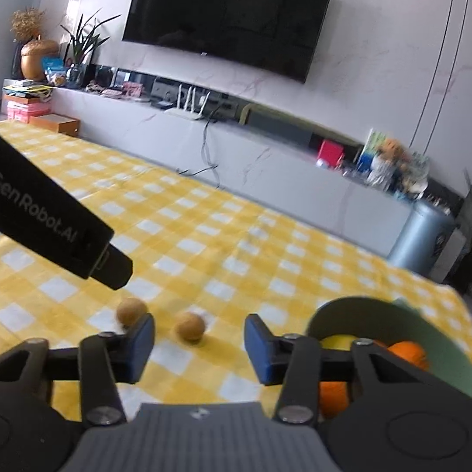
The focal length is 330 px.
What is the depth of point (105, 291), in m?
0.297
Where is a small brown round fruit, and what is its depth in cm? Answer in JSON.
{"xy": [131, 308], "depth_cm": 26.0}
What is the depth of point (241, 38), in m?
1.564
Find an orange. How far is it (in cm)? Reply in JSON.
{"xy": [418, 352], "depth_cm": 20.3}
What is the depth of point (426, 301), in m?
0.438
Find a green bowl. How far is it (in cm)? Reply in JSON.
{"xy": [386, 322], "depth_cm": 25.1}
